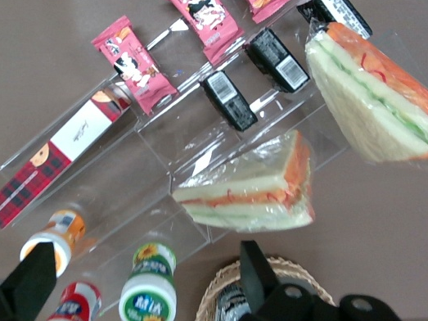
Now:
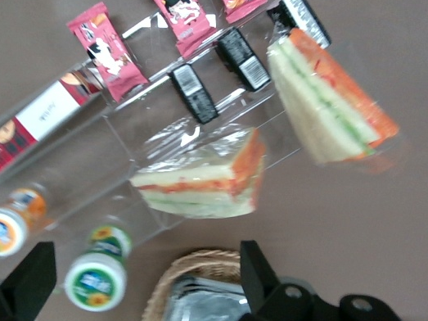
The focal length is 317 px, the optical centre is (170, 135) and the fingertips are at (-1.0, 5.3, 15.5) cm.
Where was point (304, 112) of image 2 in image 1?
[353, 110]
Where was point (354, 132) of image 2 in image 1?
[417, 129]
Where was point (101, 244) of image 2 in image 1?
[148, 264]
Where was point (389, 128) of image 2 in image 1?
out of view
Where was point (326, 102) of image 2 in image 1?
[379, 98]
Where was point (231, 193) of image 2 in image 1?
[285, 204]
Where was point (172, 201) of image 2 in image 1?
[219, 214]
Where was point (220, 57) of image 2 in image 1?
[252, 60]
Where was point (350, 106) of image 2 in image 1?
[407, 99]
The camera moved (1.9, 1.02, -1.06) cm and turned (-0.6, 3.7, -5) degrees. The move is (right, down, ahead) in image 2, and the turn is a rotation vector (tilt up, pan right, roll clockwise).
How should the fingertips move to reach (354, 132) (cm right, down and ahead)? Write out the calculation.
Match in image 1: (417, 129)
Lens distortion: small
Corrected for the turn = (417, 129) rotated by (0.6, -3.7, 5) degrees = (385, 146)
Parallax in x = 385 - 354 = 31 px
Pixels from centre = 385 - 170 = 215 px
Depth = (focal length * move right - pixels from centre * move ahead) / parallax = (317 * 1.9 - 215 * (-1.06)) / 31 = (602.3 - (-227.9)) / 31 = 830.2 / 31 = 26.8 cm
Right of the camera: about 15.8 cm
Down from the camera: about -0.2 cm
Offset = (right, down, depth) - fingertips = (15.8, -0.2, 26.8) - (-1.0, 5.3, 15.5) = (16.8, -5.5, 11.3) cm
Between the fingers? no
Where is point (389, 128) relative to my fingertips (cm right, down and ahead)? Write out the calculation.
Match in image 1: out of view, so can't triangulate
Estimated depth: about 26.1 cm
Right of the camera: about 18.3 cm
Down from the camera: about -0.6 cm
Offset = (right, down, depth) - fingertips = (18.3, -0.6, 26.1) - (-1.0, 5.3, 15.5) = (19.3, -5.9, 10.6) cm
Between the fingers? no
